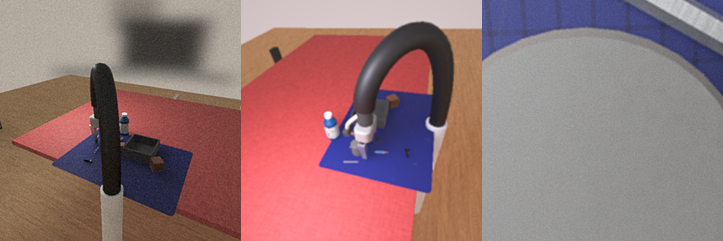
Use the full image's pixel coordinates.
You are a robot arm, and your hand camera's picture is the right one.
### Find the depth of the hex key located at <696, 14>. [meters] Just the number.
0.103

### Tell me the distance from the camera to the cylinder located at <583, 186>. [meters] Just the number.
0.060

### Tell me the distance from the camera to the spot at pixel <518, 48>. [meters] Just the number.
0.057

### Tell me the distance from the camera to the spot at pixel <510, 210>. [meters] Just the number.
0.060

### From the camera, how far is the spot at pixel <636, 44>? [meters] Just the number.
0.057

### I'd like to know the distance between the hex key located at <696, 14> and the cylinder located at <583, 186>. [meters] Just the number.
0.059

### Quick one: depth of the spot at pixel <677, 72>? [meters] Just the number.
0.058

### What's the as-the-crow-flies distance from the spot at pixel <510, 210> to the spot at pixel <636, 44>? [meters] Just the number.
0.028

